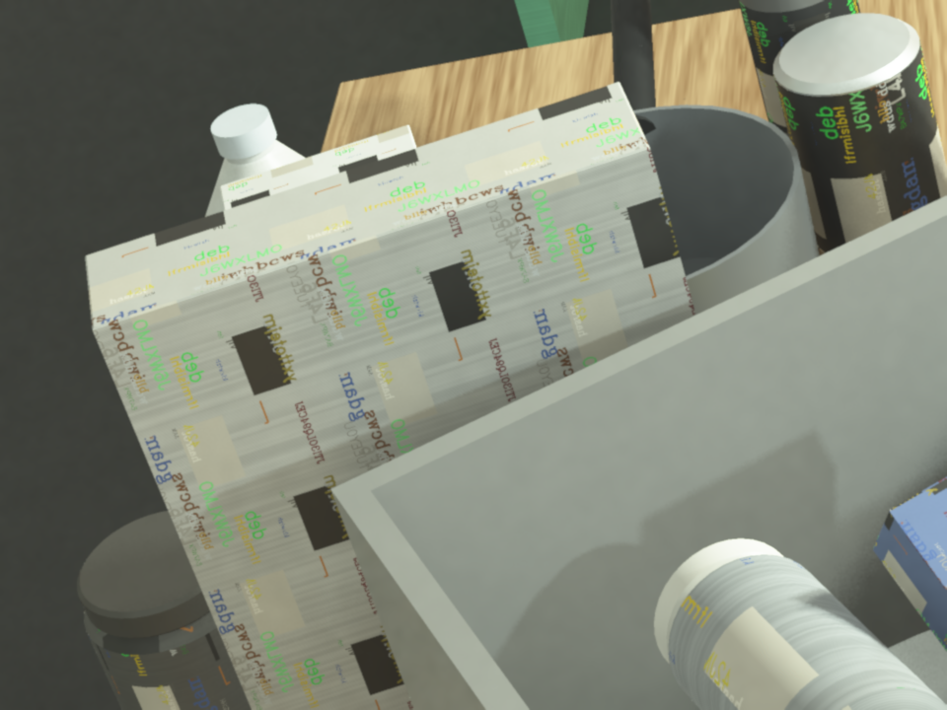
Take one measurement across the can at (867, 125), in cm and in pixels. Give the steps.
True size ≈ 7.1 cm
Endpoints: (793, 144), (933, 110)
Apparent size = √((933 - 793)² + (144 - 110)²) = 144 px
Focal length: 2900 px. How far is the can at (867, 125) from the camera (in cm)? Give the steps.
Depth = focal length · true size / apparent size = 2900 · 7.1 / 144 = 143.0 cm
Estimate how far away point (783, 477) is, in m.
1.127
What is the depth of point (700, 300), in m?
1.350
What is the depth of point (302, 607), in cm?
116.2
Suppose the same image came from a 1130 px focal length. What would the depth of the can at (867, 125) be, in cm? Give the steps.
Depth = focal length · true size / apparent size = 1130 · 7.1 / 144 = 55.7 cm
